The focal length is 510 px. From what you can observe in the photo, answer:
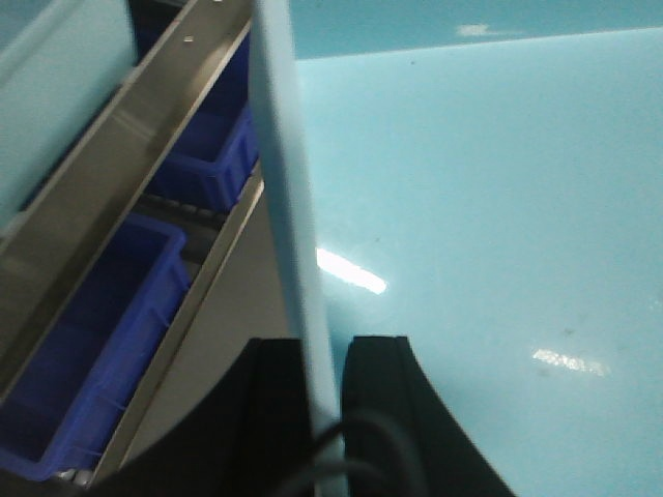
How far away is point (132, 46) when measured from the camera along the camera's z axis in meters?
0.409

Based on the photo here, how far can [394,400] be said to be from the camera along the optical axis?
0.278 ft

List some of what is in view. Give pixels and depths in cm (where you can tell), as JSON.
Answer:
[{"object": "steel shelf rail", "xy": [115, 176]}, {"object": "pale blue bin", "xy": [487, 207], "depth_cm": 19.3}]

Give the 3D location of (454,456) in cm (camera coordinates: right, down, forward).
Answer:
(1.9, 3.2, 7.1)

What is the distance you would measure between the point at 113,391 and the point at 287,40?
0.720 meters

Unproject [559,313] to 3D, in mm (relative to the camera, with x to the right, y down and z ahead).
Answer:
(85, 31, 182)

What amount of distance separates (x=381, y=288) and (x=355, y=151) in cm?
5.3

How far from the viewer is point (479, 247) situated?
0.612 ft

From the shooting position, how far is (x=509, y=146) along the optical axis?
7.87 inches

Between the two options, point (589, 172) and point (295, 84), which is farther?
point (589, 172)

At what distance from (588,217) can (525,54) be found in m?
0.072

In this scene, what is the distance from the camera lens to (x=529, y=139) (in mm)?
202

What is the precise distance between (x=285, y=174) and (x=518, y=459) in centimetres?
13.1

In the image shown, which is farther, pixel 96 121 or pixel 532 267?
pixel 96 121

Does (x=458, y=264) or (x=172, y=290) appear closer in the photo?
(x=458, y=264)

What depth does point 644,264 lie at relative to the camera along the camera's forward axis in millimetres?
189

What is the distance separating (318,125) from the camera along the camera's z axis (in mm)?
197

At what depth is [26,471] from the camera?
0.603 m
